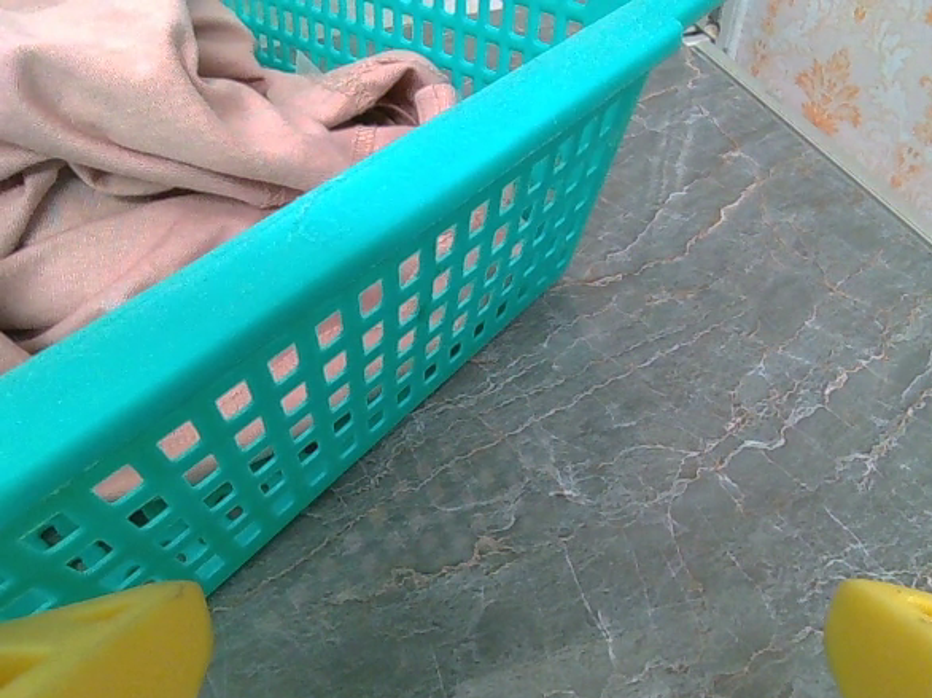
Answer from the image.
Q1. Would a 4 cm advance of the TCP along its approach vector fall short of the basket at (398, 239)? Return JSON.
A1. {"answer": false}

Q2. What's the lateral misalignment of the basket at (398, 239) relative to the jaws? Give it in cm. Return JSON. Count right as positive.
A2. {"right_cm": -1.7}

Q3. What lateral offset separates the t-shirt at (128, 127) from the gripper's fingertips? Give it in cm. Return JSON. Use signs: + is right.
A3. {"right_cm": -9.9}

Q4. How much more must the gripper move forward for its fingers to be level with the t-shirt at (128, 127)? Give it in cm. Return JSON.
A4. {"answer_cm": 10.0}

